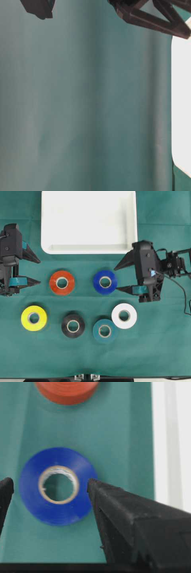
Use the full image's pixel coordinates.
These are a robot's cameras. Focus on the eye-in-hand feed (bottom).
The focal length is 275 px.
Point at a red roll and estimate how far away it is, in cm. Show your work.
Location: (67, 389)
Endpoints: (37, 387), (96, 387)
Apparent size = 96 - 37 = 59 px
True size: about 6.3 cm
Depth = focal length * true size / apparent size = 275 * 6.3 / 59 = 29.4 cm
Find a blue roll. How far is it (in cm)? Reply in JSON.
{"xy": [58, 505], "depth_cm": 25.2}
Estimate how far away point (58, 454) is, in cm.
26.5
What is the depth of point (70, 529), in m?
0.264
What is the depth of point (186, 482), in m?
0.278
